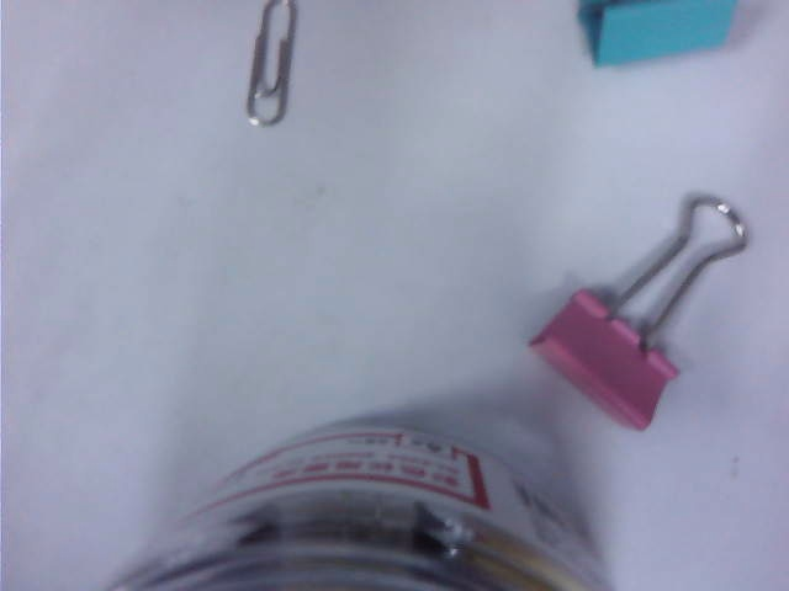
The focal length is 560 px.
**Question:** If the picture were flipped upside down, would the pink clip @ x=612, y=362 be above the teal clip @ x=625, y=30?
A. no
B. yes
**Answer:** B

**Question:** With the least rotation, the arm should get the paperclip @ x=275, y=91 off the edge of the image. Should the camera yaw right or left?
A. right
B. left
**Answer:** A

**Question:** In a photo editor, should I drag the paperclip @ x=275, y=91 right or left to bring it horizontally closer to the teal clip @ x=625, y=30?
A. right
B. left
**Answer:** A

